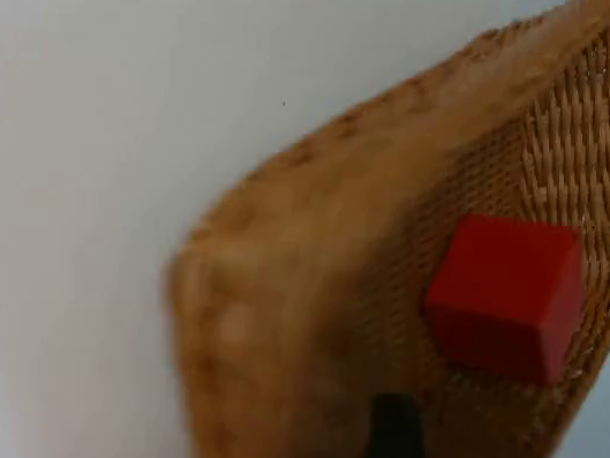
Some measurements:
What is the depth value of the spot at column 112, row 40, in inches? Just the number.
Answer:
8
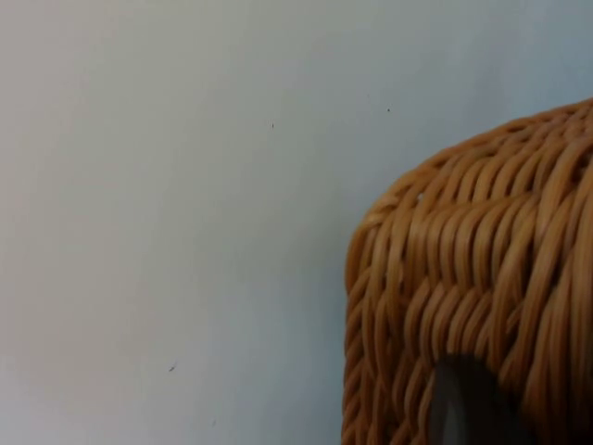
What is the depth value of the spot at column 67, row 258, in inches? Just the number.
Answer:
9
